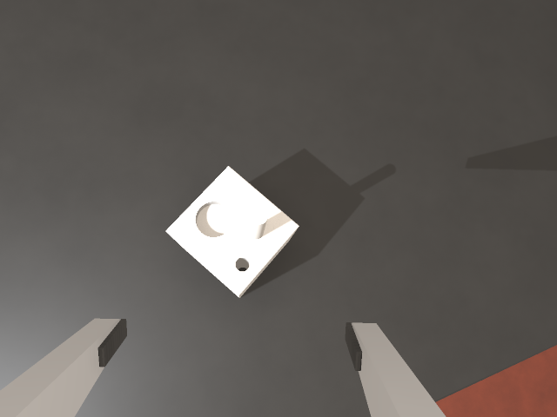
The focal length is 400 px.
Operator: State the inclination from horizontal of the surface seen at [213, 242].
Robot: 0 degrees
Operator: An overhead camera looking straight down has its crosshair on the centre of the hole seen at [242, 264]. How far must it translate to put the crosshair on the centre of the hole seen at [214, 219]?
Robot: 0.04 m
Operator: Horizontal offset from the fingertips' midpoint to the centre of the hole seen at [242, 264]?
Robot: 0.03 m
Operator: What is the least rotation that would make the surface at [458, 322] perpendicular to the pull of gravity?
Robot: 0 degrees
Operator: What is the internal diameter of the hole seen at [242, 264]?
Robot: 0.01 m
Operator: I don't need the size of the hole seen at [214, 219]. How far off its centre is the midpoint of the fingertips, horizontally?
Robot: 0.07 m
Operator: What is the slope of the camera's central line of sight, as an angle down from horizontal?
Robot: 75 degrees
